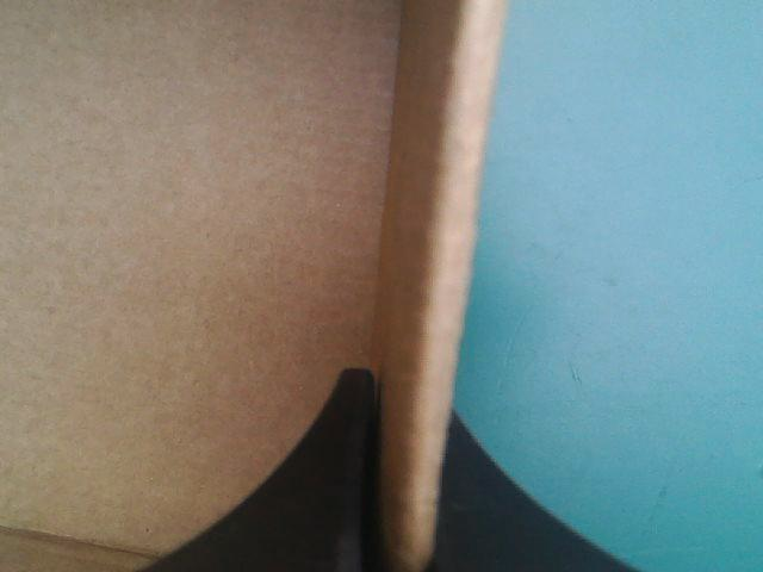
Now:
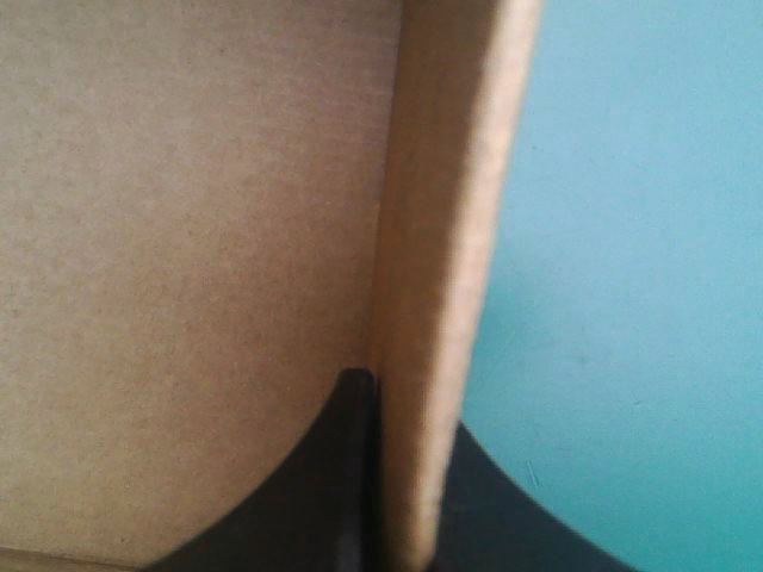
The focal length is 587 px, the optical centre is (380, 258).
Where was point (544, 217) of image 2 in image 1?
[580, 174]
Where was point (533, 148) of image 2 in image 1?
[570, 124]
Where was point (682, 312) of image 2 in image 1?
[694, 245]
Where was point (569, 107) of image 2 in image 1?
[596, 93]
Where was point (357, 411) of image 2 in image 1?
on the gripper
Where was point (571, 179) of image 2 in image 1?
[600, 145]
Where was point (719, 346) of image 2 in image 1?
[726, 271]
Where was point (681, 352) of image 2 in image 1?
[695, 276]
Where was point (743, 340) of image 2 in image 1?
[746, 266]
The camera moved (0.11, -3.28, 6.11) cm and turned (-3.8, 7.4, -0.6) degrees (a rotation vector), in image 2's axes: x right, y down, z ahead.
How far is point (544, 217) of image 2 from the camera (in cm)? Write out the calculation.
In image 1: (580, 174)
Lens distortion: small
With the camera's turn undone = (580, 174) rotated by (3.8, -7.4, 0.6) degrees = (501, 139)
Disparity in y = 139 − 217 = -78 px
Pixels from centre = 139 − 258 = -119 px
Depth = (focal length × move down − pixels from centre × move ahead) ÷ disparity = (587 × (-3.28) − (-119) × 6.11) ÷ (-78) = (-1925.36 − (-727.09)) ÷ (-78) = -1198.27 ÷ (-78) = 15.4 cm
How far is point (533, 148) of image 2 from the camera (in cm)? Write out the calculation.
In image 1: (570, 124)
Lens distortion: small
With the camera's turn undone = (570, 124) rotated by (3.8, -7.4, 0.6) degrees = (493, 89)
Disparity in y = 89 − 148 = -59 px
Pixels from centre = 89 − 258 = -169 px
Depth = (focal length × move down − pixels from centre × move ahead) ÷ disparity = (587 × (-3.28) − (-169) × 6.11) ÷ (-59) = (-1925.36 − (-1032.59)) ÷ (-59) = -892.77 ÷ (-59) = 15.1 cm
